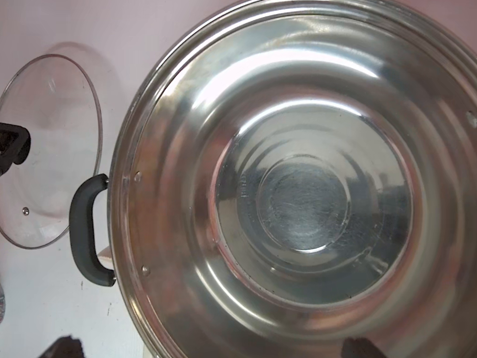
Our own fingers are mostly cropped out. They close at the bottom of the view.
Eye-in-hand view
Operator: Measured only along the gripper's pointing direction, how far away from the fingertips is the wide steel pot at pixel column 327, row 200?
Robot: around 19.0 centimeters
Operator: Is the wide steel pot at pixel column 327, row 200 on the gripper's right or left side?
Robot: right
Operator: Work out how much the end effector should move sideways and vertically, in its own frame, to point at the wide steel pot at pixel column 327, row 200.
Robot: 10.0 centimeters right / 5.8 centimeters down
